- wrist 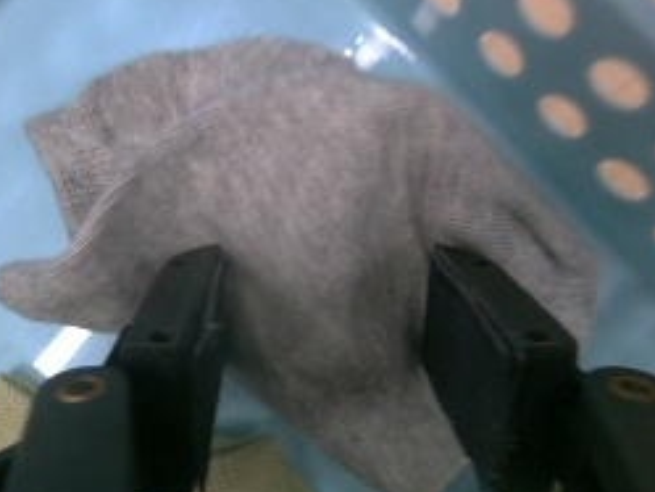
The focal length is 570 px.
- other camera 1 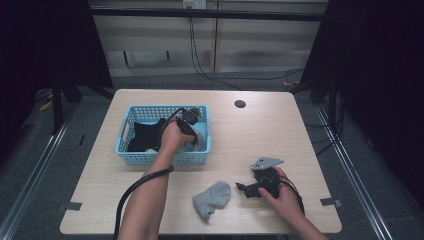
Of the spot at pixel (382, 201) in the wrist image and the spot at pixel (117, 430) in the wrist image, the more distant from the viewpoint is the spot at pixel (382, 201) in the wrist image.
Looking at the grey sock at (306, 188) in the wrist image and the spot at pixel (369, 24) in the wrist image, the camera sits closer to the grey sock at (306, 188) in the wrist image.
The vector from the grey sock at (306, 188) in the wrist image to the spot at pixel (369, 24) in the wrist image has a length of 48 mm.
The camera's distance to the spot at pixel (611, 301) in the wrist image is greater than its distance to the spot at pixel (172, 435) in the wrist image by 55 mm.
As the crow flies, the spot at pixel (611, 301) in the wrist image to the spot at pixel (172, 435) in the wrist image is 96 mm.
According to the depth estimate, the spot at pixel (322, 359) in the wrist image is 95 mm from the camera.
